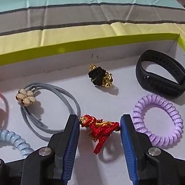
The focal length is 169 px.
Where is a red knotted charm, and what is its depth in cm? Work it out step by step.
Position in the image: (100, 129)
Edge pixels: (82, 116), (107, 138)
Size in pixels = √((107 − 82)² + (138 − 116)²) = 33 px
Physical size ≈ 2.5 cm
Distance from the camera = focal length × physical size ÷ size in pixels = 169 × 2.5 ÷ 33 = 12.8 cm
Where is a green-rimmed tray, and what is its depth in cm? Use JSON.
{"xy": [59, 45], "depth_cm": 14.9}
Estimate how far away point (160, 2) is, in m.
0.326
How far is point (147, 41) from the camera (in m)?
0.192
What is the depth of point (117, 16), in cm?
25.1
